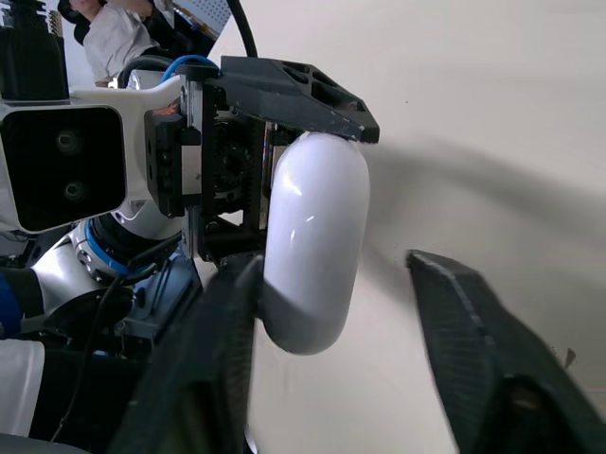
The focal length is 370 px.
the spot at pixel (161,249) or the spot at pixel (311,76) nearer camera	The spot at pixel (311,76)
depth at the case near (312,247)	3.2 inches
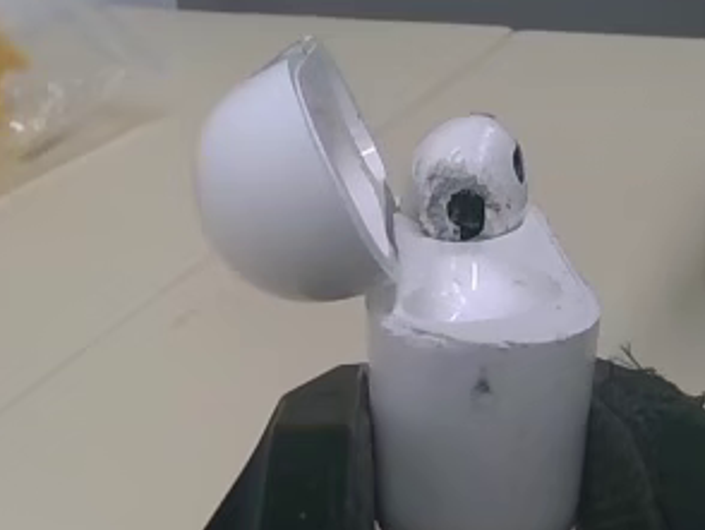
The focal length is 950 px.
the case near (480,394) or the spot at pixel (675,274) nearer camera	The case near (480,394)
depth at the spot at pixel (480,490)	3.1 inches
